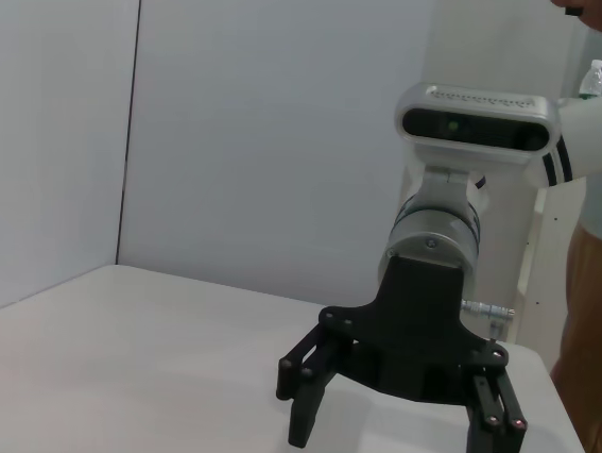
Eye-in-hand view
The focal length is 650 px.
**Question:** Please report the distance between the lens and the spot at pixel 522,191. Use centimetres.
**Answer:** roughly 180cm

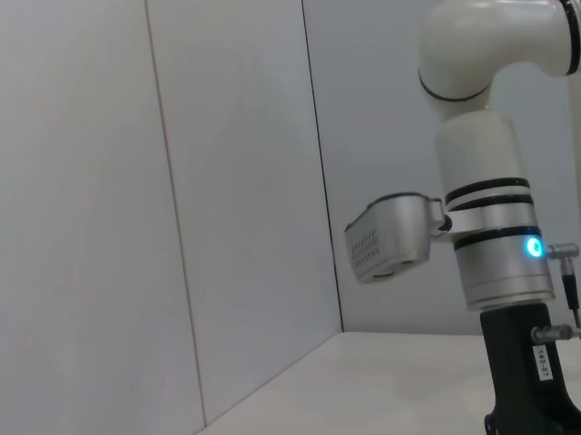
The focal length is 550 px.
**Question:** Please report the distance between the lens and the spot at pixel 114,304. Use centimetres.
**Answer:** roughly 54cm

